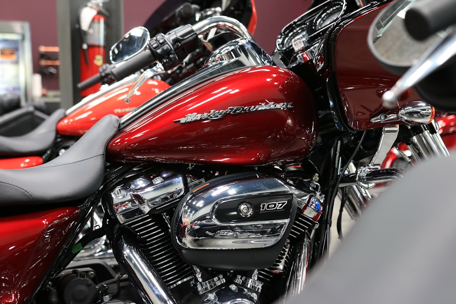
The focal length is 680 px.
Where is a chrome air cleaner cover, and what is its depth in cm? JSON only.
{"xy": [235, 222], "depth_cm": 155.2}
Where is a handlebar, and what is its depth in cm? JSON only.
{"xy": [166, 48], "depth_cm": 170.4}
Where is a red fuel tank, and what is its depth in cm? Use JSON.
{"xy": [225, 122], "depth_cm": 157.8}
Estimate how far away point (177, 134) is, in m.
1.567
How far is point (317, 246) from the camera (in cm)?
179.2
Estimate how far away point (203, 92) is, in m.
1.599
